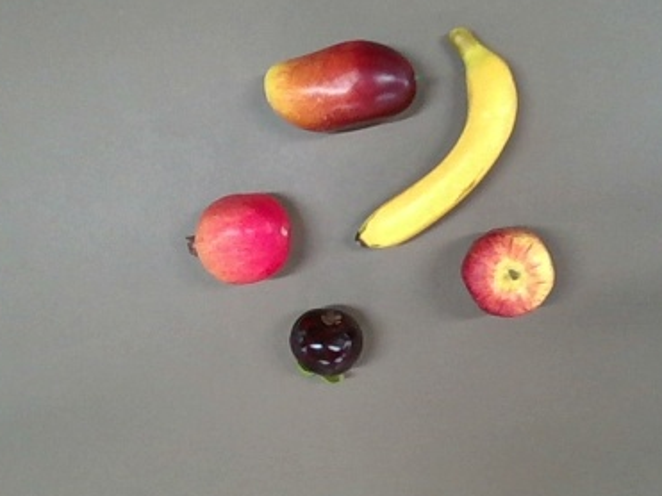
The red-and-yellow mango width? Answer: 6.4 cm
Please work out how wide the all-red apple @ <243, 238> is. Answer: 8.1 cm
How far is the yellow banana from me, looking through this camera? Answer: 54.3 cm
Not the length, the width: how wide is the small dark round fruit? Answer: 6.1 cm
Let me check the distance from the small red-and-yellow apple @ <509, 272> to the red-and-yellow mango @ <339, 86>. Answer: 19.3 cm
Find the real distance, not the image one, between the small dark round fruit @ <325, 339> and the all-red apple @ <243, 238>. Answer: 10.6 cm
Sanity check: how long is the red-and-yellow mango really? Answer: 11.6 cm
